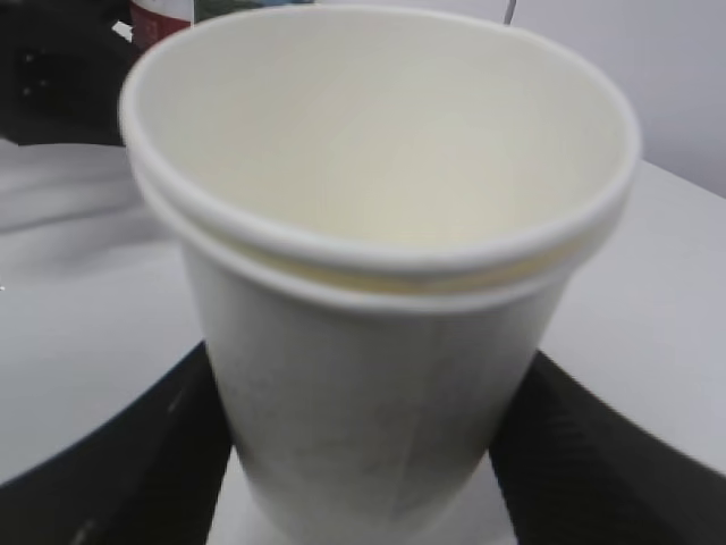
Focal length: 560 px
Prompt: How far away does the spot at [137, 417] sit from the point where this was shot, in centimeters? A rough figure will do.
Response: Around 8cm

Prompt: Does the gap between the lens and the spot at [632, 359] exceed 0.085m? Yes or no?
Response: Yes

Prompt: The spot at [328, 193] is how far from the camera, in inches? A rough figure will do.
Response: Around 5in

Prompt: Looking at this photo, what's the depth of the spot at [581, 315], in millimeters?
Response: Around 231mm

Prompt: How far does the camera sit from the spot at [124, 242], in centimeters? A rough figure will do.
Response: Around 24cm

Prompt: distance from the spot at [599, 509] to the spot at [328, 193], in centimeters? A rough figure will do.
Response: Around 7cm

